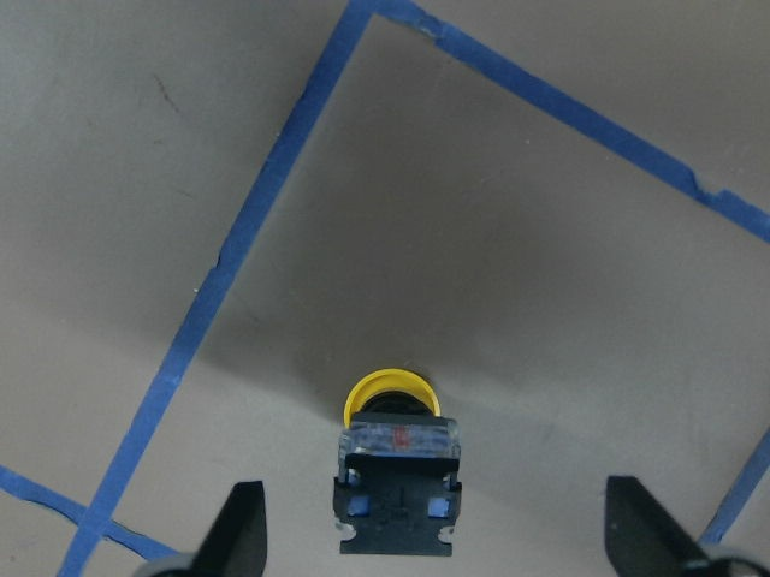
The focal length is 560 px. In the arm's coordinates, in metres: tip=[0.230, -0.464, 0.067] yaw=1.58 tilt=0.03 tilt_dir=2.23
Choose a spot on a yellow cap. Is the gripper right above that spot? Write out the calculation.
Yellow cap: at (389, 379)
Going straight down, the gripper lands at: (431, 490)
Error right in the picture: about -0.011 m
Error up in the picture: about 0.015 m
Picture right, in the arm's axes = (cos(yaw), sin(yaw)) = (cos(1.58), sin(1.58)) = (-0.009, 1.000)
Picture up, in the arm's axes = (-sin(yaw), cos(yaw)) = (-1.000, -0.009)
Move = error right * picture right + error up * picture up = -0.011 * (-0.009, 1.000) + 0.015 * (-1.000, -0.009) = (-0.015, -0.011) m
New position = tip + move = (0.230, -0.464) + (-0.015, -0.011) = (0.215, -0.475) m
Distance to move = sqrt((-0.015)^2 + (-0.011)^2) = 0.019 m
Lined up (within 0.02 m)? 0.019 < 0.02, so yes
